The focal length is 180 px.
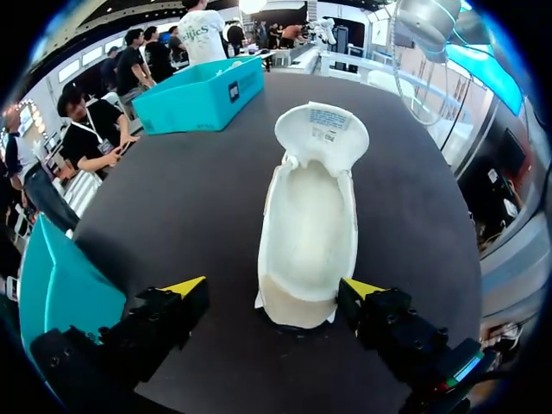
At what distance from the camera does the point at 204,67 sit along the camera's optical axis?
1.798 feet

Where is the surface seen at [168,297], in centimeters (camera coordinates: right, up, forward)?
(-5.0, -4.1, 6.9)

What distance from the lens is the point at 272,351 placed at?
166mm

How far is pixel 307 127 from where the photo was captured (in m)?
0.14

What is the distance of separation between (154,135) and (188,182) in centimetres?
30.6

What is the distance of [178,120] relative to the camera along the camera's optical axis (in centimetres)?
39.6

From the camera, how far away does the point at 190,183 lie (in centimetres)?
31.5

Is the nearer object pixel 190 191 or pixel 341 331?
pixel 341 331

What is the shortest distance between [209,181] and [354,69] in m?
3.39

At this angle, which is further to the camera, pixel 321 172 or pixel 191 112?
pixel 191 112

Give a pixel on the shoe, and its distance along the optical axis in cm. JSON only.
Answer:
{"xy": [310, 216], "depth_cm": 17.3}

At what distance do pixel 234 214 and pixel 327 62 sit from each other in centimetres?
201.6

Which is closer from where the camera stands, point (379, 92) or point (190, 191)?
point (190, 191)

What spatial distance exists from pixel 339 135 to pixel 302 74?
84.8 centimetres

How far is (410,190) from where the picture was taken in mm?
286

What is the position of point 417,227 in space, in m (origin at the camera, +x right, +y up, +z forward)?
(0.245, -0.028, 0.242)

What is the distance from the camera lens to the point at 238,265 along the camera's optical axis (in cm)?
22.9

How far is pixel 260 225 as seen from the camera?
0.26 meters
